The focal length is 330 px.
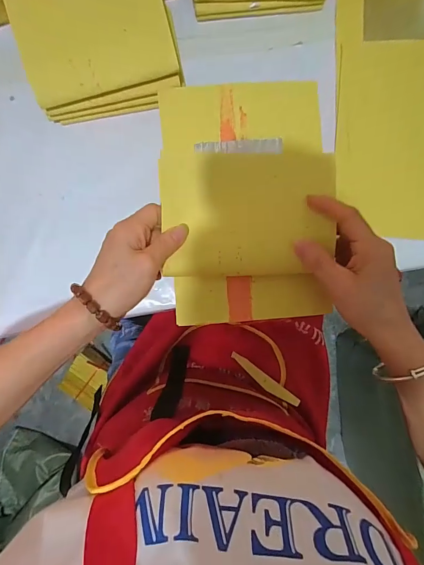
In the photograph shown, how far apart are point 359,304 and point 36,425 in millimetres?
1382

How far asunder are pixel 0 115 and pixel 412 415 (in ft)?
1.772

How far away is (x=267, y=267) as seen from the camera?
303 millimetres

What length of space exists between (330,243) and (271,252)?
52 millimetres

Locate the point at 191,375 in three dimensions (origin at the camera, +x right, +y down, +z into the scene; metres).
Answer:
(-0.030, 0.138, 0.492)

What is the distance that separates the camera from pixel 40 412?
4.197 ft

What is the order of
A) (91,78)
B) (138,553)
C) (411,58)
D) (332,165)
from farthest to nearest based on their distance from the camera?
(411,58) > (91,78) > (332,165) > (138,553)

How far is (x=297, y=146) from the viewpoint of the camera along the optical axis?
327 mm

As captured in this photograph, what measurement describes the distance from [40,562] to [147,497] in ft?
0.193

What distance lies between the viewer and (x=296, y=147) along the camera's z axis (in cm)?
32.7

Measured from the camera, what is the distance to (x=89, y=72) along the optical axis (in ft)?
1.151

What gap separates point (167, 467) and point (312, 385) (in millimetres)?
345

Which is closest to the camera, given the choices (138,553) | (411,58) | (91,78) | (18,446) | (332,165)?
(138,553)

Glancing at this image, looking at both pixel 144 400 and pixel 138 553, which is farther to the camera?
pixel 144 400

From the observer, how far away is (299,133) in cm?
32.7

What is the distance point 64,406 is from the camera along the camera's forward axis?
4.120 feet

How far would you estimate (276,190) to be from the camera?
0.983 ft

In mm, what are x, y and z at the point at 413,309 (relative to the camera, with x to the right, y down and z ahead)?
(810, 108, 1336)

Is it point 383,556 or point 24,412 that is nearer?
point 383,556

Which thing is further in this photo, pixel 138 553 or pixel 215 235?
pixel 215 235

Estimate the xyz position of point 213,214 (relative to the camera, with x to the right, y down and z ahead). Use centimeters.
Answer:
(0.1, -6.3, 30.6)

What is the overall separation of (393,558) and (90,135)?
19.73 inches

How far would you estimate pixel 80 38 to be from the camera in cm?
34.3
